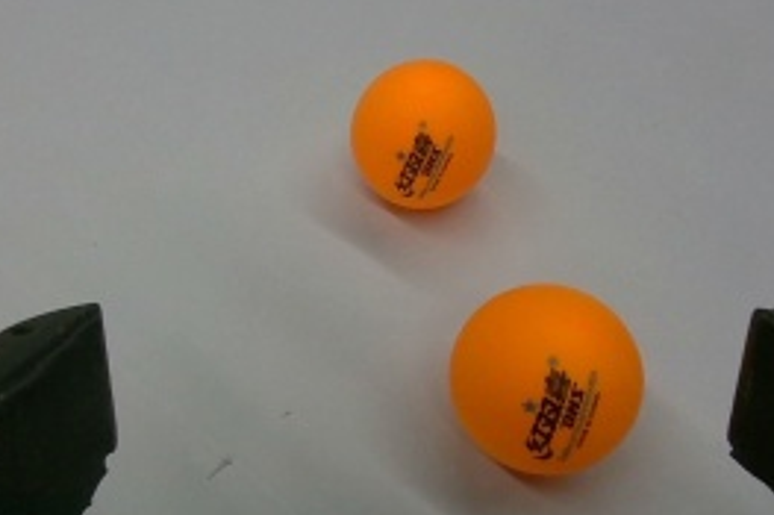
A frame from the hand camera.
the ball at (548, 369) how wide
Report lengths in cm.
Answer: ~3.7 cm
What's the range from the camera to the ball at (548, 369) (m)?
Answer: ~0.118 m
